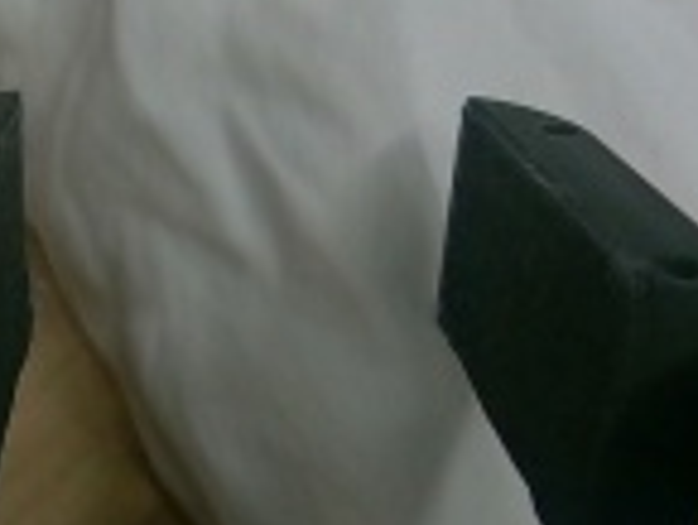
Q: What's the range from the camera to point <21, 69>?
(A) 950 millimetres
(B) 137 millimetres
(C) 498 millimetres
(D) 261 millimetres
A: (B)
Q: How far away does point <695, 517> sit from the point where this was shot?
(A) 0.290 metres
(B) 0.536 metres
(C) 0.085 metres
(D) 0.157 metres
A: (C)
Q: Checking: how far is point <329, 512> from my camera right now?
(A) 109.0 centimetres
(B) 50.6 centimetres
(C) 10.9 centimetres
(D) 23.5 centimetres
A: (C)
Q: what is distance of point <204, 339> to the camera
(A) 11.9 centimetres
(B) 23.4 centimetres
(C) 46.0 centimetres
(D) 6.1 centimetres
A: (A)
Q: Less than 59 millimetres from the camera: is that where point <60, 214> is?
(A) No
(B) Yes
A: (A)
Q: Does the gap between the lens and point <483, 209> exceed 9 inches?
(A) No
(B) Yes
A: (A)
